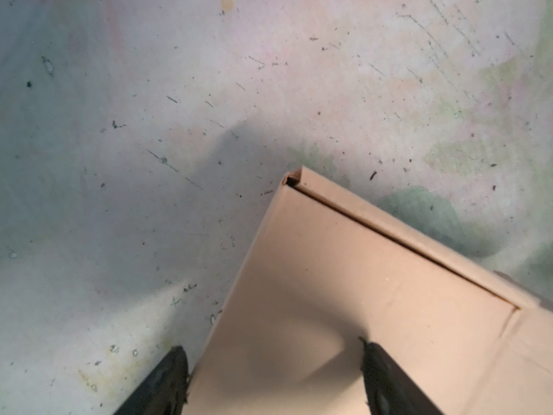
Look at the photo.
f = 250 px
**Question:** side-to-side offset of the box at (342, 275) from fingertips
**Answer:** Right 23 millimetres.

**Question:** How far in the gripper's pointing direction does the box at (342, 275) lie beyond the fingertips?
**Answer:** 6 millimetres.

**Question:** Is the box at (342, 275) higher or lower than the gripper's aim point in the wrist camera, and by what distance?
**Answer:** Up 28 millimetres.

